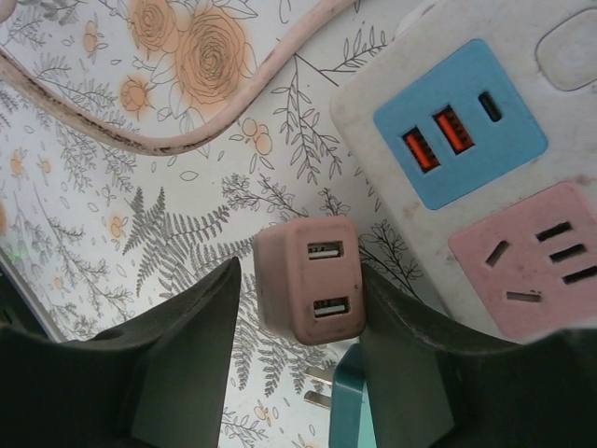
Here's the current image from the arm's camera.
Which half of the photo should I crop off to keep the pink socket located at x=532, y=258, left or right?
Answer: left
Right or left: which direction should I push the power strip located at x=448, y=140 to widen its gap from the photo's centre line?
Answer: right
If this photo were printed as a transparency, would the pink socket located at x=532, y=258 appear on the left or right when viewed face-up?
Answer: right
If sunlight bounced off a mirror at the pink plug located at x=310, y=280 and landed on the power strip located at x=448, y=140, which way in the frame would the reflected light travel, right or left?
Answer: right
